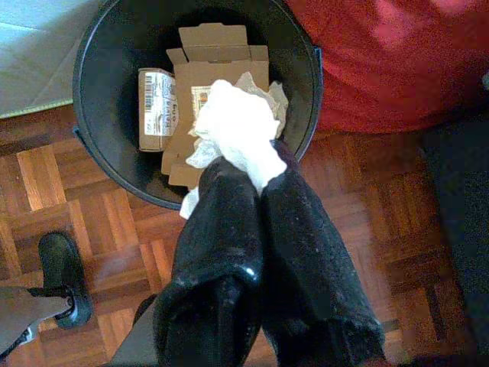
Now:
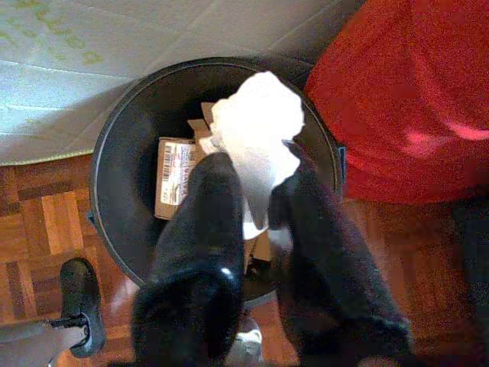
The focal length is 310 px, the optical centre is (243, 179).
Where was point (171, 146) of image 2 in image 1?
[151, 76]
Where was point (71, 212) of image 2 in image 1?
[50, 167]
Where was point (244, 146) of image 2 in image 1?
moved
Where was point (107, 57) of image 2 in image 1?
out of view
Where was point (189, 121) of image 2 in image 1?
[167, 52]
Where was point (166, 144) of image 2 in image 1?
[146, 75]
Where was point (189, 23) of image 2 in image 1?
out of view
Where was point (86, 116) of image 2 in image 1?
[61, 45]
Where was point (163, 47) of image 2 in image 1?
out of view
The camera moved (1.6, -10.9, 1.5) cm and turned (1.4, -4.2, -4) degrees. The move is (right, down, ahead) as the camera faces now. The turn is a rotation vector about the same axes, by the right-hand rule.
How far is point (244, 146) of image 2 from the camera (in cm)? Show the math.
In image 1: it moved, so can't triangulate
Depth ≈ 7.8 cm
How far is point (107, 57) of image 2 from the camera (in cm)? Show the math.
In image 1: out of view, so can't triangulate
Depth ≈ 30.6 cm
